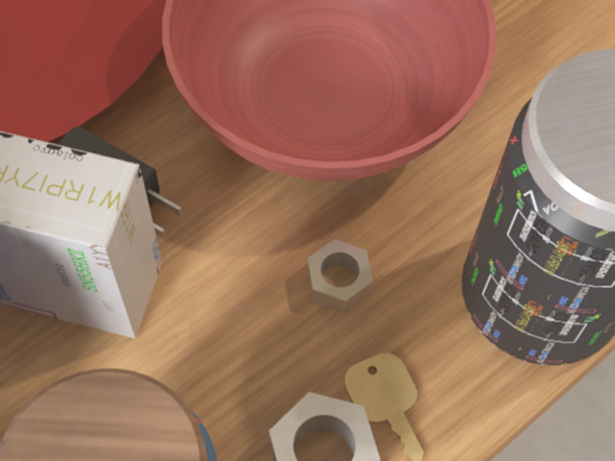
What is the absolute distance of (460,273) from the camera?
1.534 feet

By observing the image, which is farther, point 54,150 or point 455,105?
point 455,105

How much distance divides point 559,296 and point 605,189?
6.3cm

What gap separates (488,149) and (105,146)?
17.7 centimetres

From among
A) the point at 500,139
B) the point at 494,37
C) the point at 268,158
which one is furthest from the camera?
the point at 500,139

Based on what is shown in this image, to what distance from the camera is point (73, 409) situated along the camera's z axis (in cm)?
31.9

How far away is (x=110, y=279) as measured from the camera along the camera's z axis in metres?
0.397

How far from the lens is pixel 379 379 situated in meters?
0.441

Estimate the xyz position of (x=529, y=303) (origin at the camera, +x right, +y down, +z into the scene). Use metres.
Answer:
(0.084, 0.028, 0.399)

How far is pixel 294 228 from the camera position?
0.476 meters

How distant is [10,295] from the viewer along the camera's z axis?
442mm

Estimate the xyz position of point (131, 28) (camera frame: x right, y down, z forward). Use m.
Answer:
(-0.085, -0.097, 0.509)

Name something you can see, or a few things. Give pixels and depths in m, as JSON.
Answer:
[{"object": "nut", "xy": [344, 258], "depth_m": 0.461}, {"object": "bowl", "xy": [330, 78], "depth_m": 0.509}]

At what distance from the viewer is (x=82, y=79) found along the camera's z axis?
496mm

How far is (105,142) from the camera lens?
466 millimetres

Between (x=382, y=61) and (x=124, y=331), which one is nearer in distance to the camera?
(x=124, y=331)

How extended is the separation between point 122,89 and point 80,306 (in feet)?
0.362
